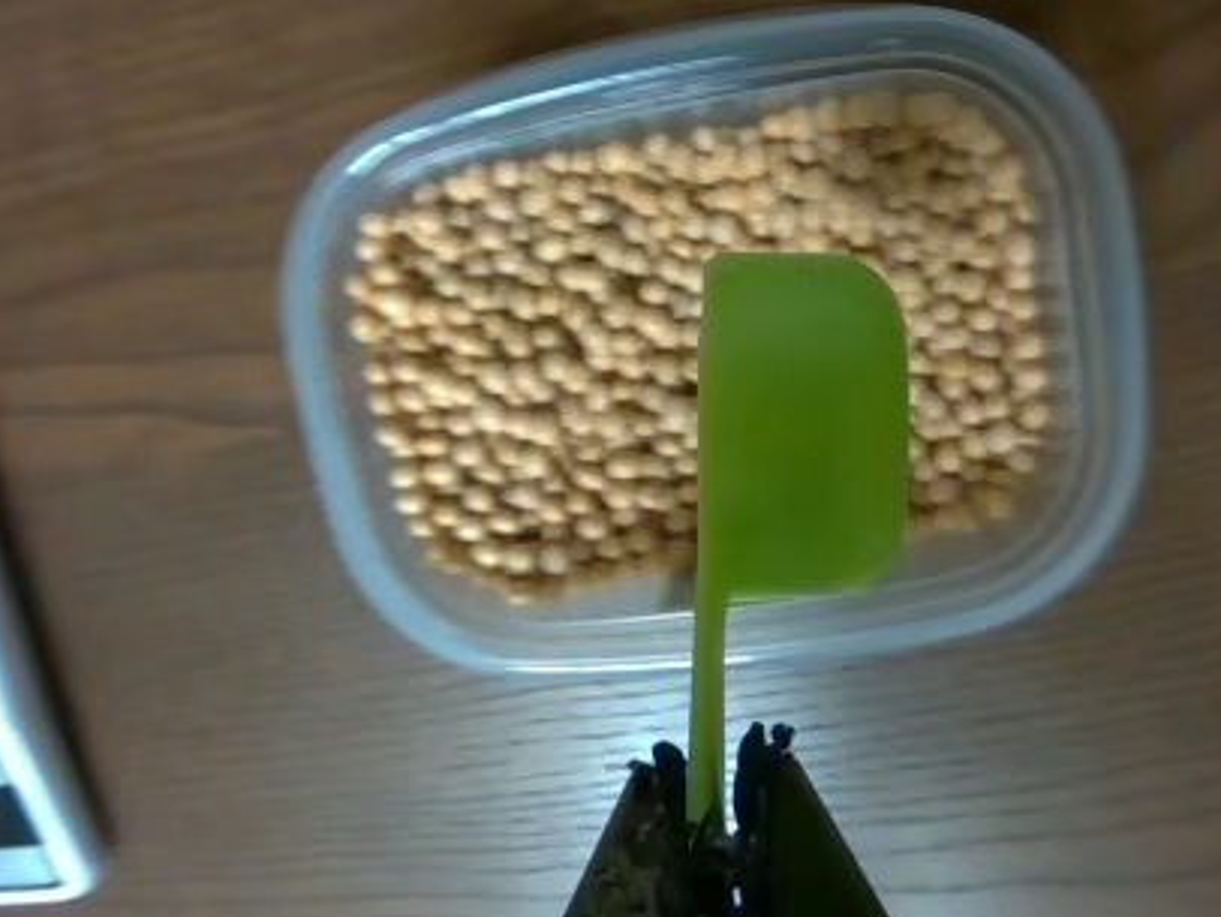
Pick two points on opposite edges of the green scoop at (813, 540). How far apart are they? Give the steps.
Physical size ≈ 2.3 cm
Opposite edges: (700, 538), (901, 542)
Size in the image = √((901 − 700)² + (542 − 538)²) = 201 px
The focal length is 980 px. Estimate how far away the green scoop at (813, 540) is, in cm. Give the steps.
Distance = focal length × physical size / size in the image = 980 × 2.3 / 201 = 11.2 cm
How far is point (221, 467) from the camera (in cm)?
28.4
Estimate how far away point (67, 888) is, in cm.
31.0
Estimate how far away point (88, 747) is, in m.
0.313
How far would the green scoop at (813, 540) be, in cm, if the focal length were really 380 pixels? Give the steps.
Distance = focal length × physical size / size in the image = 380 × 2.3 / 201 = 4.3 cm
